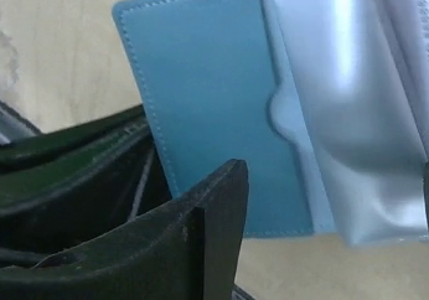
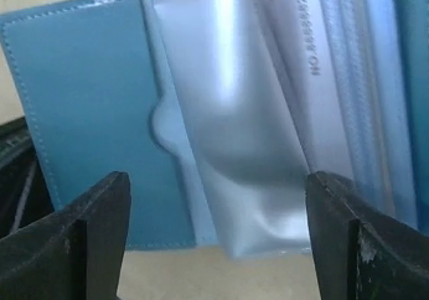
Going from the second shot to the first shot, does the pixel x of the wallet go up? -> yes
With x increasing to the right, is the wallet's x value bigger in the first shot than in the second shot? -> yes
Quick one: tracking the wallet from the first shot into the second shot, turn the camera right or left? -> left
